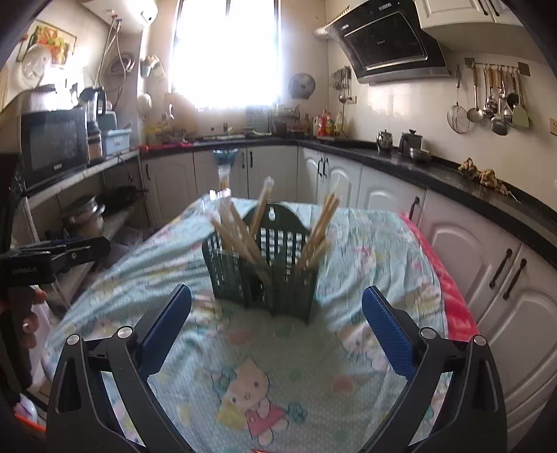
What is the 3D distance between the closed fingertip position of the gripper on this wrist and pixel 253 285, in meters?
0.202

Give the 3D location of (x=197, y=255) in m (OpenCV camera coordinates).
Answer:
(-0.184, 0.063, 0.474)

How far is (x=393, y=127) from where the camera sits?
1.252 metres

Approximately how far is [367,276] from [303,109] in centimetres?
205.7

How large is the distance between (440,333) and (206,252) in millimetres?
417

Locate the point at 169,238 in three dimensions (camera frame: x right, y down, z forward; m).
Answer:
(-0.301, 0.026, 0.545)

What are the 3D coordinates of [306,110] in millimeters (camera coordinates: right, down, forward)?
(305, -1228, 1975)

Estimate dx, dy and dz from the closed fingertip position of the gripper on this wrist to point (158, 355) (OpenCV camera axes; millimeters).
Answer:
(-48, 14, -65)

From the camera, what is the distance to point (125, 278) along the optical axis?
1.265ft

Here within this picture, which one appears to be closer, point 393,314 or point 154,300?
point 393,314

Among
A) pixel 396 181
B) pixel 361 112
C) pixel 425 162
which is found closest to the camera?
pixel 396 181

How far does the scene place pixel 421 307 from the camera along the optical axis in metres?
0.312

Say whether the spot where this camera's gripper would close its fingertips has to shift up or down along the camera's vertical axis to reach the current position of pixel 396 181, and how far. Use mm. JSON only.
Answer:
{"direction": "up", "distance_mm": 221}

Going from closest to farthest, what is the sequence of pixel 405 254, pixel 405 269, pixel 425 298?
1. pixel 425 298
2. pixel 405 269
3. pixel 405 254

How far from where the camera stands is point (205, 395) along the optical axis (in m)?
0.197

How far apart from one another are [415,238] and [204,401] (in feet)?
2.024

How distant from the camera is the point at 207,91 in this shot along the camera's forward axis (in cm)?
172.7

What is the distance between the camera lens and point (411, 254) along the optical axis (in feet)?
1.494

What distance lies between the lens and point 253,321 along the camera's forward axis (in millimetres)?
316

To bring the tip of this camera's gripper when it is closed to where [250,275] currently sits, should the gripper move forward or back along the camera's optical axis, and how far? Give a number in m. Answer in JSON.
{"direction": "forward", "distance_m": 0.182}

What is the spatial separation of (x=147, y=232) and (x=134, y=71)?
4.655ft

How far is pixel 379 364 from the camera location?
0.231 meters

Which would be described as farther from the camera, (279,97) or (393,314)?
(279,97)

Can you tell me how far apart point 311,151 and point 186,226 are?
1125 mm

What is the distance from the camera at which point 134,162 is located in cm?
129.4

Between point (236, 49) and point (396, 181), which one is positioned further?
point (236, 49)

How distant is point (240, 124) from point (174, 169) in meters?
0.864
